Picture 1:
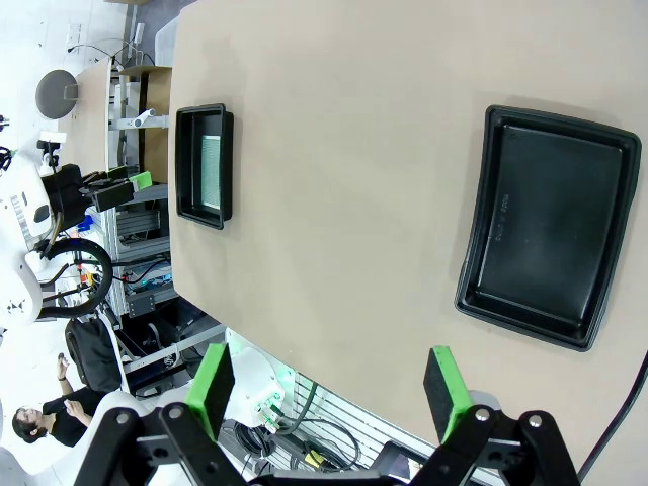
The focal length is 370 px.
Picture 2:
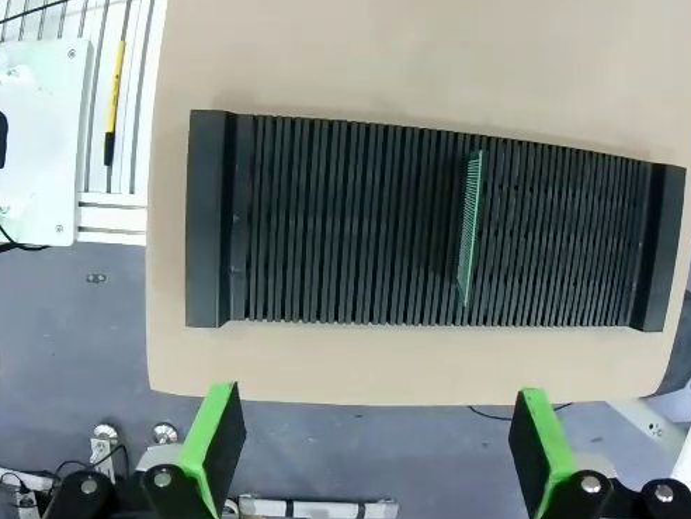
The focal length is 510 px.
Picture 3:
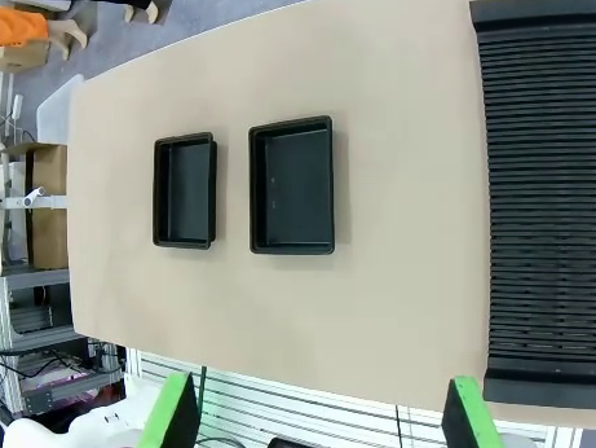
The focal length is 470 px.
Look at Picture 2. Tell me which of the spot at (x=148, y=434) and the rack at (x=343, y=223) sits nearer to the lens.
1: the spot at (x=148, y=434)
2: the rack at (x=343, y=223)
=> 2
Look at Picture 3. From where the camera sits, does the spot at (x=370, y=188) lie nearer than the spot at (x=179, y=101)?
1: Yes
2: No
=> 1
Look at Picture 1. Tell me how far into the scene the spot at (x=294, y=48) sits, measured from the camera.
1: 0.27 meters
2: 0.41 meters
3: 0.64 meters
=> 2
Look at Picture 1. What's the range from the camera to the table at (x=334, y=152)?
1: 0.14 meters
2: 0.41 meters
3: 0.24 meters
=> 2
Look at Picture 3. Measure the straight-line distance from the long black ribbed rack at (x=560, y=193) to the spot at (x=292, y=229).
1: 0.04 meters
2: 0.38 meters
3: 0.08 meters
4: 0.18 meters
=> 2
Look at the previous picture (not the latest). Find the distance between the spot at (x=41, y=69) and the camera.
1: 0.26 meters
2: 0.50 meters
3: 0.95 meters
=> 2
